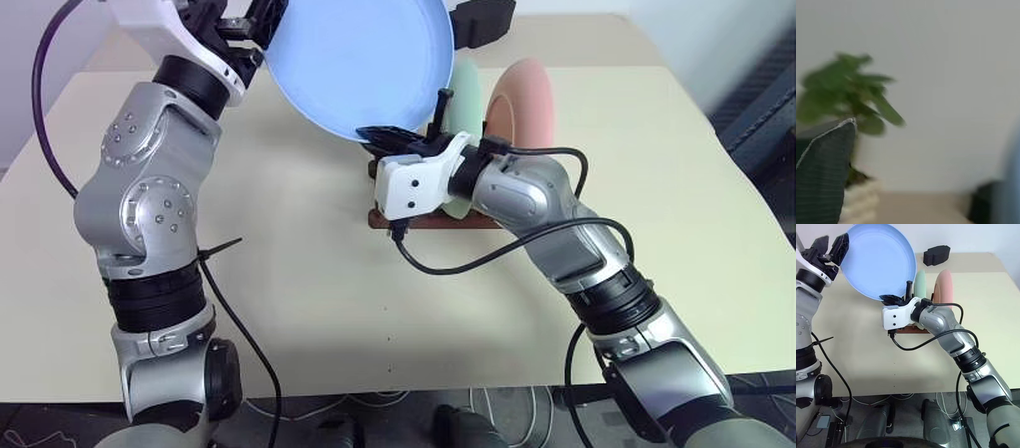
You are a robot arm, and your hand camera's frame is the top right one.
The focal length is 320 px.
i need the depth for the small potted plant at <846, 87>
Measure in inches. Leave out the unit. 19.0
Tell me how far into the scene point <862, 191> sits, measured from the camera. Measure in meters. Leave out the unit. 0.538
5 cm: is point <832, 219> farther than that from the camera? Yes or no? Yes.
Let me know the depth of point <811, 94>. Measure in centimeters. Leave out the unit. 47.1
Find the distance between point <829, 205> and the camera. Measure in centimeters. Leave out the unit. 8.3
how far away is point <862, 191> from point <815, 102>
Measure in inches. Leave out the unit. 6.7
